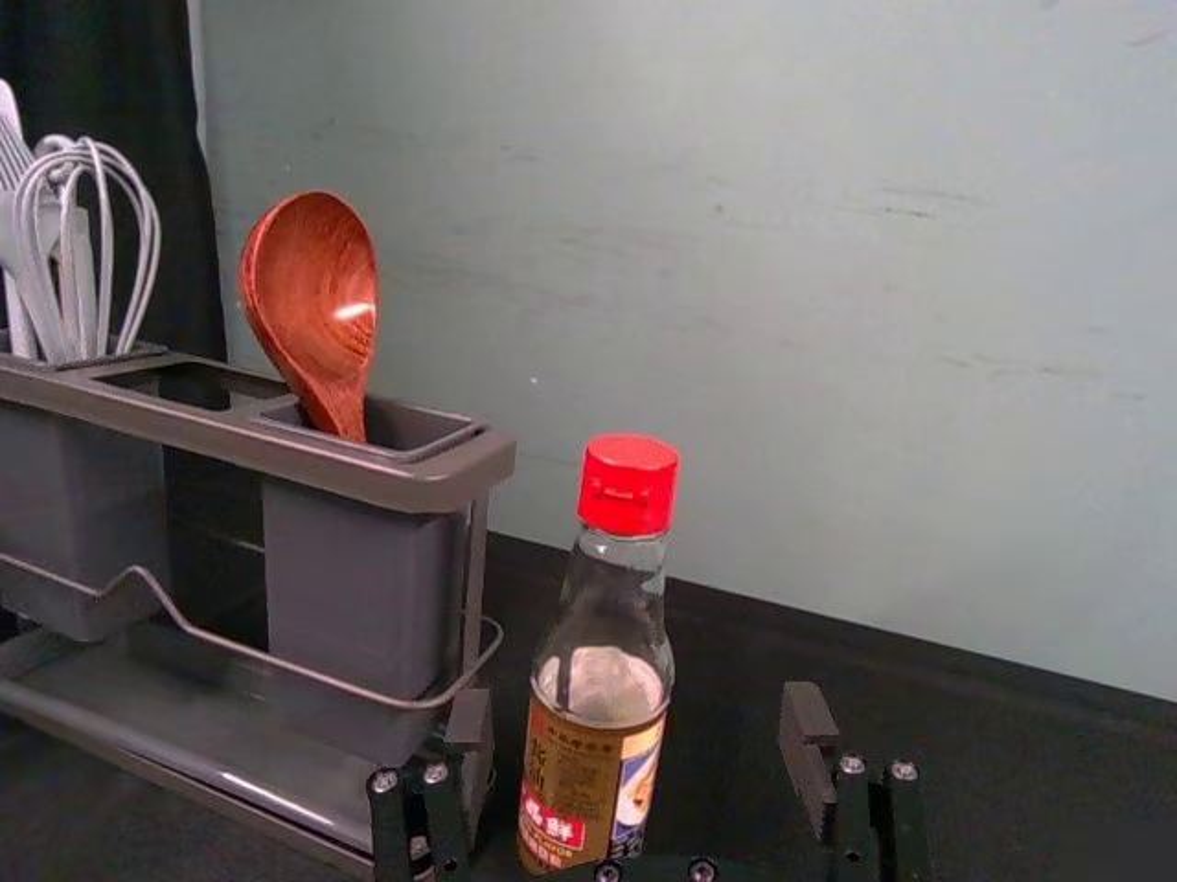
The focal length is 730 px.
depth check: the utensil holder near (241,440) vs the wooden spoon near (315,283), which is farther the wooden spoon
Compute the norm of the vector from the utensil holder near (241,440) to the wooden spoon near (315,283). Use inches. I'd say 2.7 inches.
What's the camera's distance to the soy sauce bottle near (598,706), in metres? The soy sauce bottle near (598,706) sits about 0.227 metres away.
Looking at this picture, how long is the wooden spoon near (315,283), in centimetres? Roughly 7.3 centimetres at its longest.
